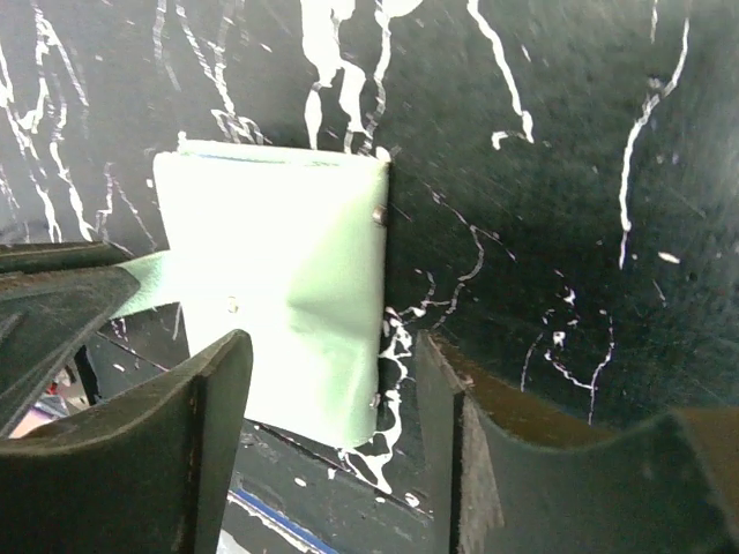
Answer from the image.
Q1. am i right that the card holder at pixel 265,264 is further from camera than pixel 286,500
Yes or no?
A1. no

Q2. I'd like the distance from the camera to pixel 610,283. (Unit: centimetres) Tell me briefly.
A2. The estimated depth of pixel 610,283 from the camera is 12.9 centimetres.

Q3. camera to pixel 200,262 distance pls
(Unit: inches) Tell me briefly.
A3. The depth of pixel 200,262 is 7.4 inches.

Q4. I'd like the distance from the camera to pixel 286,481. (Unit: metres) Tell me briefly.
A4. From where the picture was taken, pixel 286,481 is about 0.262 metres away.

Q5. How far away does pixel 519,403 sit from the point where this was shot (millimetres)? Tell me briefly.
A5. Relative to the camera, pixel 519,403 sits at a depth of 90 millimetres.

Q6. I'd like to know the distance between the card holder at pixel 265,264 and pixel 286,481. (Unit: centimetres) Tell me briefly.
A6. From the card holder at pixel 265,264 to pixel 286,481 it is 14.2 centimetres.

